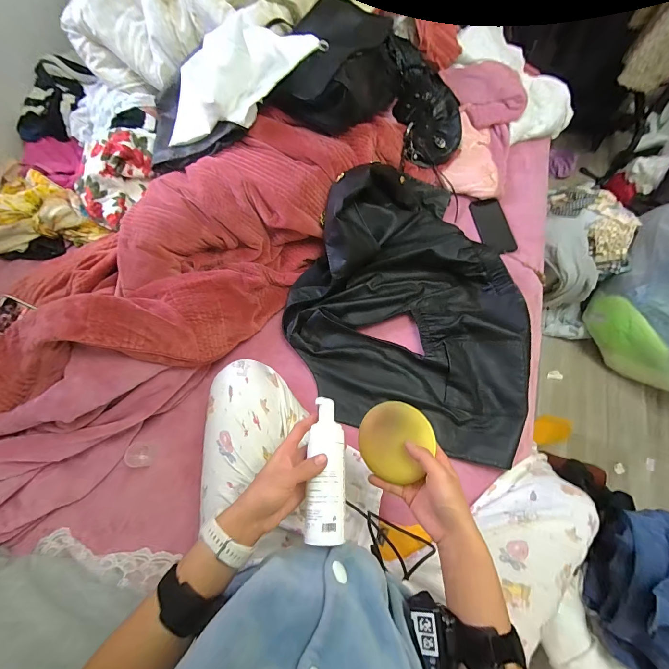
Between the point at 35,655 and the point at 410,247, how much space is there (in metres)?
0.910

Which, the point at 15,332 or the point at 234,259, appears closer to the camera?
the point at 15,332

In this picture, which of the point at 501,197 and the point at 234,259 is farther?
the point at 501,197

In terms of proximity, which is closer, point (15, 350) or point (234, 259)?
point (15, 350)

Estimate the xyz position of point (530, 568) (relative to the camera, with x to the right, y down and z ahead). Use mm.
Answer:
(283, 339, 450)

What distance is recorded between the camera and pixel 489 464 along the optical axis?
57.3cm

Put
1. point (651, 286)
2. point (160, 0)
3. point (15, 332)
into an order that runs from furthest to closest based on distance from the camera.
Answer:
point (651, 286), point (160, 0), point (15, 332)

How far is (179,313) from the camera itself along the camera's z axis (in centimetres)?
56.0

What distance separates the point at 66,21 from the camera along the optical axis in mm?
758

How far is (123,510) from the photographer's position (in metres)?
0.566

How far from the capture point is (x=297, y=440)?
1.359ft

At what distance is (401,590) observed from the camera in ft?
1.221

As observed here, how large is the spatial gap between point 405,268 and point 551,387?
0.768 m

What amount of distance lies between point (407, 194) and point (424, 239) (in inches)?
5.20

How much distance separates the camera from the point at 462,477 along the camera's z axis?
1.899 ft

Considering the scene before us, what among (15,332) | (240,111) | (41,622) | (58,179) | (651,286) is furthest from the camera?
(651,286)

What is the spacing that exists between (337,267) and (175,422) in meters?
0.456

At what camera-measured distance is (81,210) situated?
2.521 feet

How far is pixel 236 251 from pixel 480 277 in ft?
1.847

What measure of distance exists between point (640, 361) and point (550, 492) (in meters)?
0.760

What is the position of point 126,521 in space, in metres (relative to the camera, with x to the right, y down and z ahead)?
(-0.372, 0.333, 0.561)

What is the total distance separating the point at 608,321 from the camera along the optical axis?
1.018m

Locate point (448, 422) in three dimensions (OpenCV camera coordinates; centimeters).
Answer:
(22.8, 17.5, 61.9)
